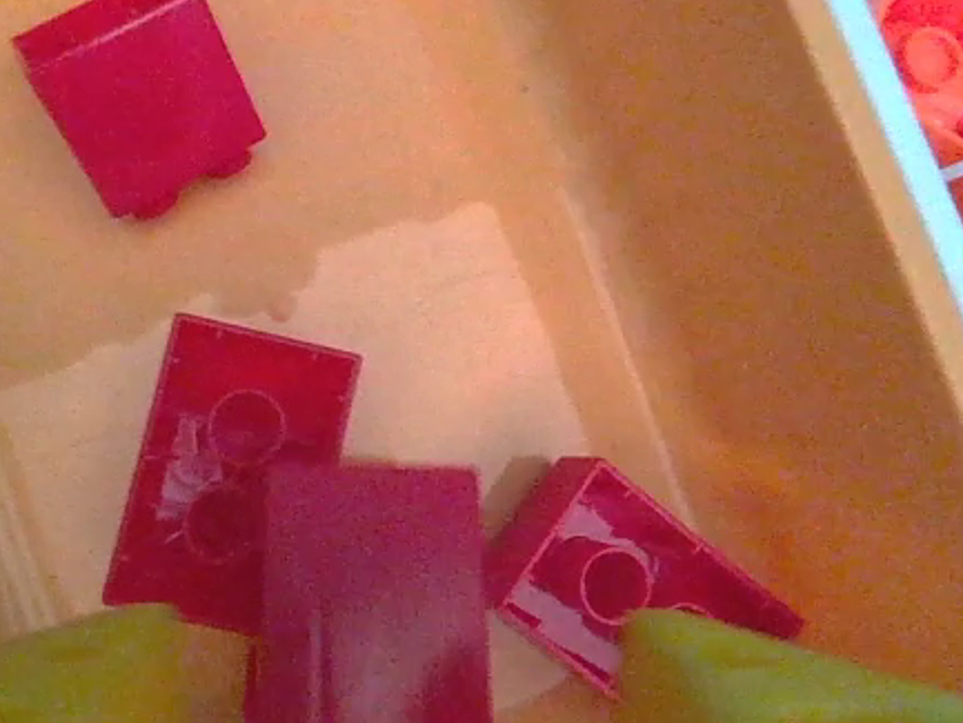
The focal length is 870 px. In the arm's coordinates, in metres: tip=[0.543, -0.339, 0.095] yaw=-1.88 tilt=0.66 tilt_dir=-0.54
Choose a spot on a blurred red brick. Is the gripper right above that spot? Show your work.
Blurred red brick: pixel (370, 601)
Spot straight below the gripper: (370, 618)
Gap right in the picture ~ 0.000 m
Gap up in the picture ~ 0.002 m
Picture right, in the arm's axes = (cos(yaw), sin(yaw)) = (cos(-1.88), sin(-1.88)) = (-0.304, -0.953)
Picture up, in the arm's axes = (-sin(yaw), cos(yaw)) = (0.953, -0.304)
Move = gap right * picture right + gap up * picture up = 0.000 * (-0.304, -0.953) + 0.002 * (0.953, -0.304) = (0.002, -0.001) m
New position = tip + move = (0.543, -0.339) + (0.002, -0.001) = (0.545, -0.340) m
Length of the move = sqrt(0.002**2 + (-0.001)**2) = 0.002 m
Lined up (within 0.02 m)? 0.002 < 0.02, so yes
